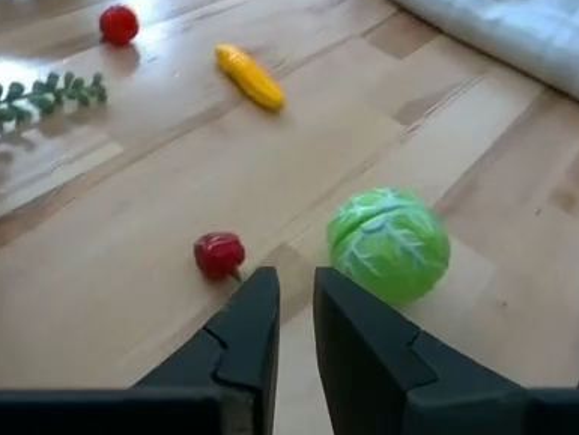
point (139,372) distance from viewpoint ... 0.181m
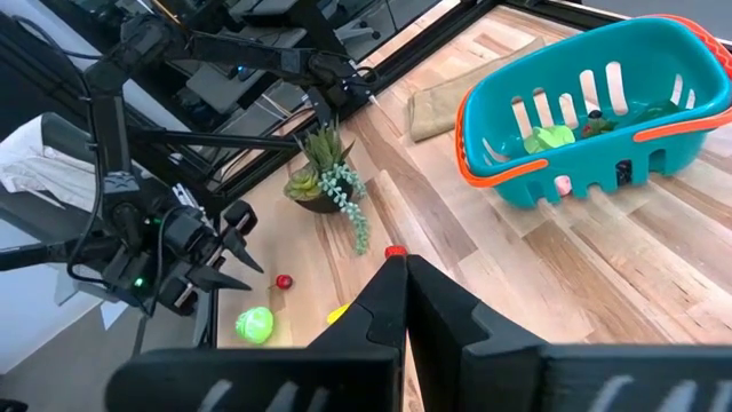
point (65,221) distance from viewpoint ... 1.555m
